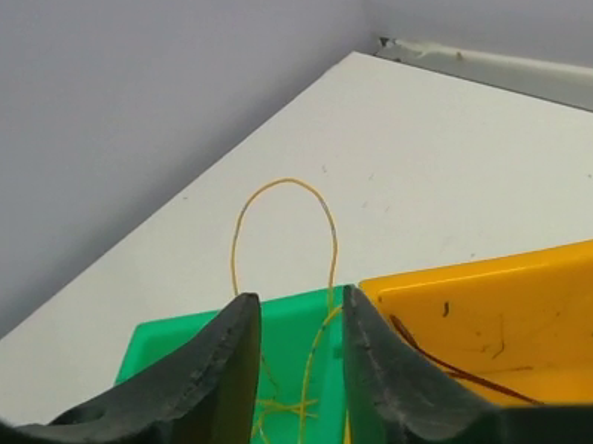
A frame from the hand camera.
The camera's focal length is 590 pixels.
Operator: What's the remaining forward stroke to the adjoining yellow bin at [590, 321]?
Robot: 4.1 centimetres.
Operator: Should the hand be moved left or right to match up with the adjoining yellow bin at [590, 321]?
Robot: Right.
